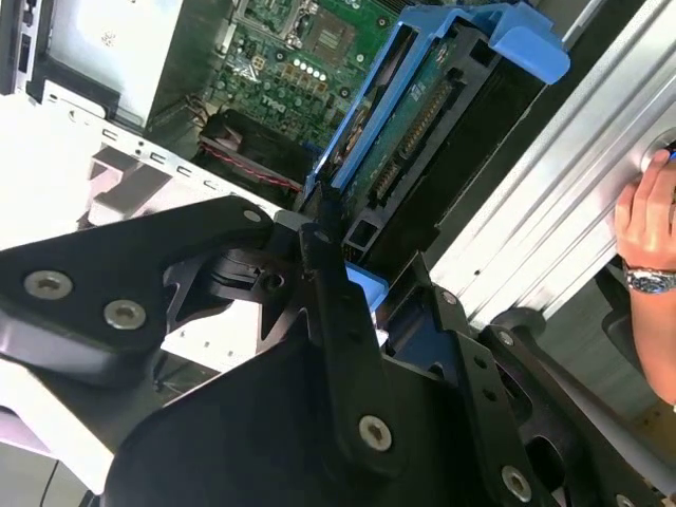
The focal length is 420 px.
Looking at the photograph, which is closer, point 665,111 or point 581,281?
point 665,111

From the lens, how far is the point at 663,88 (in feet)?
1.439

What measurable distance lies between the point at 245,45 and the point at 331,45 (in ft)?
0.281

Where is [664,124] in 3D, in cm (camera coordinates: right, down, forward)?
(36.3, -14.1, 45.6)

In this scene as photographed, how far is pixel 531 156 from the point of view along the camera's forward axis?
19.05 inches

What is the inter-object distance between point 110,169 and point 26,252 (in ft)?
1.526

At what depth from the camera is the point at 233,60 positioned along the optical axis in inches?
16.72

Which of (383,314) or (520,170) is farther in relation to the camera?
(520,170)

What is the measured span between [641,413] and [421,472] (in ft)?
8.385

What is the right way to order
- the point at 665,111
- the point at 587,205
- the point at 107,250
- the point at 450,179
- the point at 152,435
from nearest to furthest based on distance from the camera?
1. the point at 152,435
2. the point at 107,250
3. the point at 450,179
4. the point at 665,111
5. the point at 587,205

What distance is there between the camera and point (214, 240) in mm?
94

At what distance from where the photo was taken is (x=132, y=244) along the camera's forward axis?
8.1 centimetres

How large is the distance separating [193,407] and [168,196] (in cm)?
50.4

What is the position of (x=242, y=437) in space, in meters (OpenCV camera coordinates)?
(-0.014, 0.028, 0.062)

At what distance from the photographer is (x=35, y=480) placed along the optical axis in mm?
1538

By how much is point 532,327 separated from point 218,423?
2.042 feet

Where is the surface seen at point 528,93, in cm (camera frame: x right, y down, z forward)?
(4.9, -4.0, 10.5)

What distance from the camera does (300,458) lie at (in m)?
0.063

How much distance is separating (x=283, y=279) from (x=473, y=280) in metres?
0.506

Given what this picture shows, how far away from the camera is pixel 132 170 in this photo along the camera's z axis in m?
0.490

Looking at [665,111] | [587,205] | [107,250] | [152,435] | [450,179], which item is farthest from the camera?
[587,205]

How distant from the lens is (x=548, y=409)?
9.8 centimetres

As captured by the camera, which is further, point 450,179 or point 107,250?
point 450,179
